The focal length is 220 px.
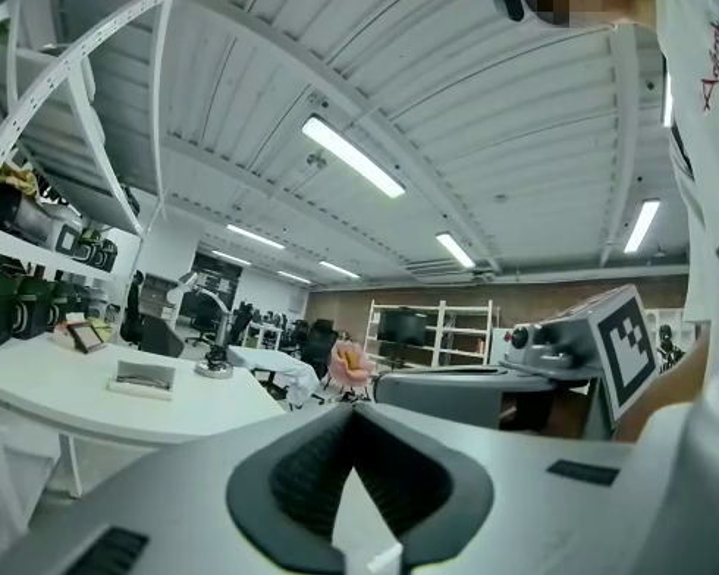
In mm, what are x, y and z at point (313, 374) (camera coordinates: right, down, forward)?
(-411, 785, 1874)

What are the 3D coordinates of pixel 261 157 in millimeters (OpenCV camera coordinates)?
(-1224, -1662, 2438)

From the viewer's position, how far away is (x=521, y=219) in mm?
2659

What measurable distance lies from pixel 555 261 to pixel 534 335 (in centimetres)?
494.6

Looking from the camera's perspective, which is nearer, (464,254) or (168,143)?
(168,143)

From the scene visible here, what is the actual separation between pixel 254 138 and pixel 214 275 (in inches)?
136.82

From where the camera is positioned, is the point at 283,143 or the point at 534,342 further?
the point at 283,143

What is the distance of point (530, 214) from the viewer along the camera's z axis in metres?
2.52

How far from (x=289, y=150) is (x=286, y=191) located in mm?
855

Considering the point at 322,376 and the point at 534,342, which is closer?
the point at 534,342

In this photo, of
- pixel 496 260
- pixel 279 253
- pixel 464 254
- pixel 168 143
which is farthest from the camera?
pixel 279 253

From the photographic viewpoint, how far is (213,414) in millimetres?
431

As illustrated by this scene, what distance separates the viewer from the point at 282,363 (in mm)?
1809

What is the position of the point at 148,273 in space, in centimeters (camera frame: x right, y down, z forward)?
(-441.0, -31.8, 355.3)

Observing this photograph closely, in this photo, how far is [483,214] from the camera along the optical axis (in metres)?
2.80

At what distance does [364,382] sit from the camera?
132.69 inches

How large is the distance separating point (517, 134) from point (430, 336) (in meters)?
3.81

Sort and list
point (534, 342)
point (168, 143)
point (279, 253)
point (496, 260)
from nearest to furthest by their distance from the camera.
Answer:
point (534, 342) < point (168, 143) < point (496, 260) < point (279, 253)

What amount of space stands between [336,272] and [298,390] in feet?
12.06

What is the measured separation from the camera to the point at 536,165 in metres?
1.76

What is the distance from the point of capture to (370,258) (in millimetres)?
5069

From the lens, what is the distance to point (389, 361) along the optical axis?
4704 mm

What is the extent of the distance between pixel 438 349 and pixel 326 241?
3206 millimetres
